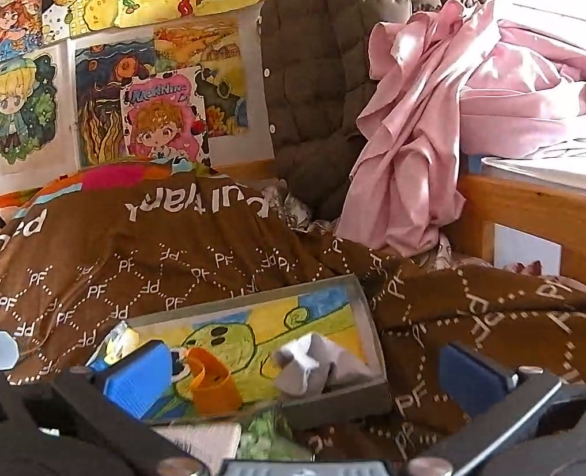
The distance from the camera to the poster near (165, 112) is 122 centimetres.
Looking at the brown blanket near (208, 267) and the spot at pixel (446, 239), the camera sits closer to the spot at pixel (446, 239).
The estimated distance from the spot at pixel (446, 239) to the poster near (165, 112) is 98 centimetres.
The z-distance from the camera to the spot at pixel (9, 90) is 111 centimetres.
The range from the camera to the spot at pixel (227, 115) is 127 centimetres.
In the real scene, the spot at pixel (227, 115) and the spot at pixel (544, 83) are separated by 94 centimetres, point to point.
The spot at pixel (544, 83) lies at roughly 54 centimetres from the camera.
